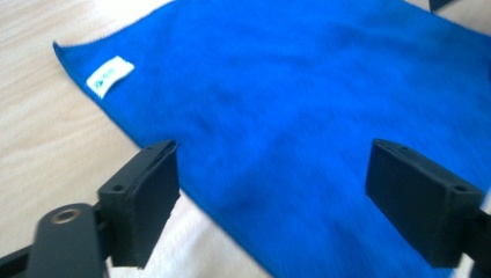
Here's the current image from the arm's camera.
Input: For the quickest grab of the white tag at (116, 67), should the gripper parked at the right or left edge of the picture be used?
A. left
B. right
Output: A
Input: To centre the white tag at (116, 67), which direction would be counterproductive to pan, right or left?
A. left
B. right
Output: B
